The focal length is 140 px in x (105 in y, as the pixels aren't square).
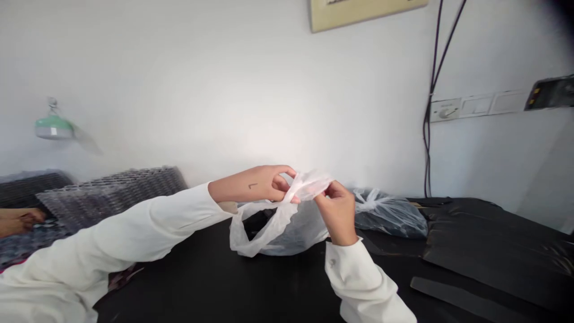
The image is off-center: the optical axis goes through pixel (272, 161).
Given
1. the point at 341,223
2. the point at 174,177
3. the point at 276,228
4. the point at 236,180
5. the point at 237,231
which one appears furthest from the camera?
the point at 174,177

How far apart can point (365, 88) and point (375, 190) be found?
50.1cm

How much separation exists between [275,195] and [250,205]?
16.8 centimetres

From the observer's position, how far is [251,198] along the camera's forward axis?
19.3 centimetres

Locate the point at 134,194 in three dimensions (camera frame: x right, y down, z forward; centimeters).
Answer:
(-52.8, 16.7, 54.8)

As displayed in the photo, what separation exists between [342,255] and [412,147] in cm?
62.3

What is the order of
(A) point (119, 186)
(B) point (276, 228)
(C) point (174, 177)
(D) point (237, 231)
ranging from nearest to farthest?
(B) point (276, 228) → (D) point (237, 231) → (A) point (119, 186) → (C) point (174, 177)

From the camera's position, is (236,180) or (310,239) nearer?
(236,180)

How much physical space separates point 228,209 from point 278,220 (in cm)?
9.5

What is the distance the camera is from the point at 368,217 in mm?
503

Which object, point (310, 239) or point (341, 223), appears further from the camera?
point (310, 239)

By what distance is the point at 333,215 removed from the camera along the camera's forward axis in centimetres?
22.9

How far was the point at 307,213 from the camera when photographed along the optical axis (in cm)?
32.8

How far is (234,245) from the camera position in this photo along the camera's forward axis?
0.308 metres

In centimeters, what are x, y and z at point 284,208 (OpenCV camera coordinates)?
(2.0, 10.8, 24.8)

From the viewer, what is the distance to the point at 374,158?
24.00 inches

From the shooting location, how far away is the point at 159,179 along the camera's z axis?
0.637m

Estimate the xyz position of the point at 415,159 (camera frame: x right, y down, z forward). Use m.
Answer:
(0.582, -0.014, 0.586)

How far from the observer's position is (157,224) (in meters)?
0.176

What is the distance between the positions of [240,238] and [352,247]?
230 millimetres

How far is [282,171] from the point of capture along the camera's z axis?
0.771 ft

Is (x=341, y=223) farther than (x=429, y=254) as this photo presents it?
No

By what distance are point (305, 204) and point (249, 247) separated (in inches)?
6.42
